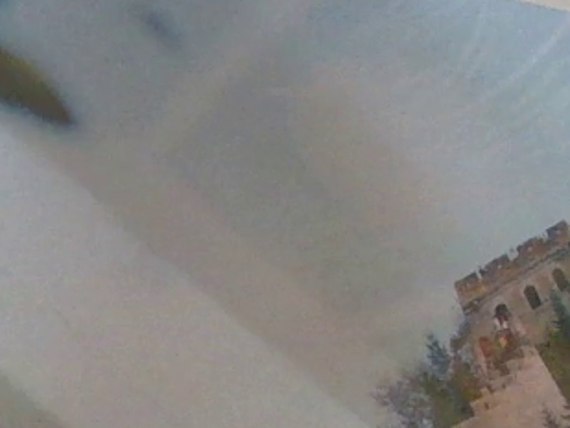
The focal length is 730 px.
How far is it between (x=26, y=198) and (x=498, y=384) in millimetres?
99

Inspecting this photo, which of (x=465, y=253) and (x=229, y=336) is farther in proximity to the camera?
(x=465, y=253)

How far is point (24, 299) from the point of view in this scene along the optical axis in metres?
0.110

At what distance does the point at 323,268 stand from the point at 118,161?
43mm

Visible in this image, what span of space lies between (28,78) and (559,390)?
122mm

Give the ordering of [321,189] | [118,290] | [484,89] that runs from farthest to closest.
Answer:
1. [484,89]
2. [321,189]
3. [118,290]

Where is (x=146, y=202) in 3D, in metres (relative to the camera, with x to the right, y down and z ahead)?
(-0.024, -0.002, 0.125)

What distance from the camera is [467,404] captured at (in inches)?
5.69

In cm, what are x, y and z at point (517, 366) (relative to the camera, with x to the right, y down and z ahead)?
(4.7, 3.1, 15.4)

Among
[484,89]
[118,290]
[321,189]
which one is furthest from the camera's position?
[484,89]

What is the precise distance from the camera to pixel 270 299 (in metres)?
0.131

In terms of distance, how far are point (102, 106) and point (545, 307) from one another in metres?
0.102

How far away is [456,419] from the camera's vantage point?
0.466 feet

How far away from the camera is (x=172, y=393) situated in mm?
117

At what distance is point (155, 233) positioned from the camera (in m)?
0.124

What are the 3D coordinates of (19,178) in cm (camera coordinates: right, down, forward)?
(-4.3, -0.6, 11.6)

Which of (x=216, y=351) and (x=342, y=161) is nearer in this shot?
(x=216, y=351)

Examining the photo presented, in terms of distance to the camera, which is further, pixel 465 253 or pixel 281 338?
pixel 465 253

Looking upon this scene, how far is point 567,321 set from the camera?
6.48 inches

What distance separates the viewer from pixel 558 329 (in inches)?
6.39

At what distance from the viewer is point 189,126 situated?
13.4 centimetres

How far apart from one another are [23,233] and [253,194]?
43mm

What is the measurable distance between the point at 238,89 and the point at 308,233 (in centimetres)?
3.0
